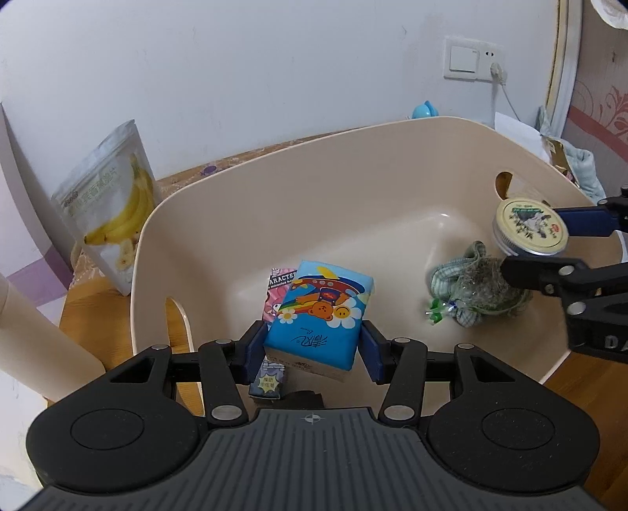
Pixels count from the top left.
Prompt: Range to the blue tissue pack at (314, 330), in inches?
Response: About 5.4 in.

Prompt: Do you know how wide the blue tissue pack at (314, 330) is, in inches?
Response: About 1.7 in.

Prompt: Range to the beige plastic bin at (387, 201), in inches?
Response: About 10.7 in.

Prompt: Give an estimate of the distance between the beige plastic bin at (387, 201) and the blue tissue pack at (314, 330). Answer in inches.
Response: About 6.9 in.

